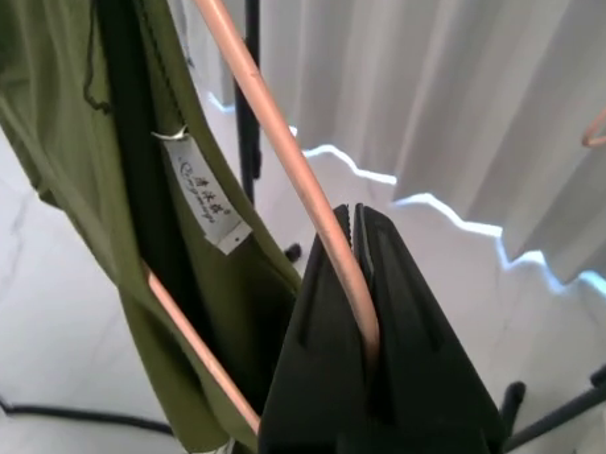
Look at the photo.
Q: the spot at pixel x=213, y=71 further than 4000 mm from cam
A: no
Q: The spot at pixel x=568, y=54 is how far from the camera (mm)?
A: Close to 953 mm.
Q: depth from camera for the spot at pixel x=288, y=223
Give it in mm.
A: The depth is 1410 mm.
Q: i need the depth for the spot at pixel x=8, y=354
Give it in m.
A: The depth is 1.072 m.
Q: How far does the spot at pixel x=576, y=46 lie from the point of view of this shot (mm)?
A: It's 935 mm away.
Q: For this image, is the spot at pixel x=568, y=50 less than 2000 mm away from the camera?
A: yes
